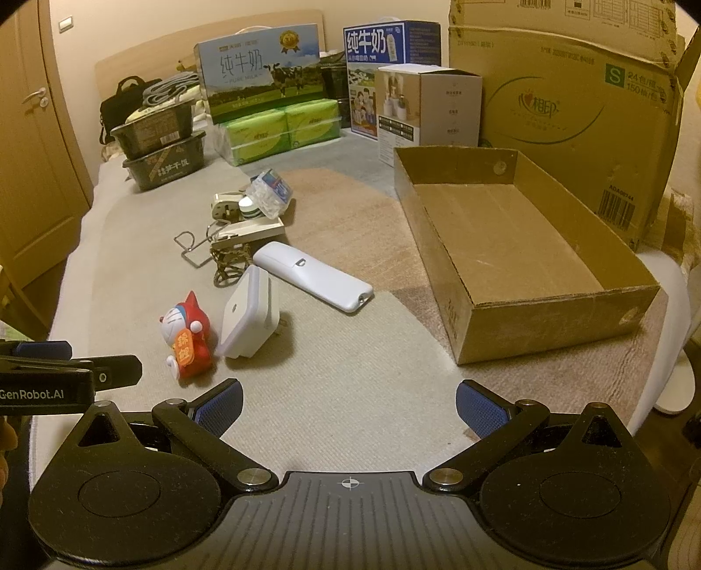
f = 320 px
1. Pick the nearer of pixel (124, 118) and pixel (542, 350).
Pixel (542, 350) sits closer.
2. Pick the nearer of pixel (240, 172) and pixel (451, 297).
Pixel (451, 297) sits closer.
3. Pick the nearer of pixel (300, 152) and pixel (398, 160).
Pixel (398, 160) sits closer.
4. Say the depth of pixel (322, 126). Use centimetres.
About 66.2 cm.
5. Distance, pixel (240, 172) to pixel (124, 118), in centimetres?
~115.4 cm
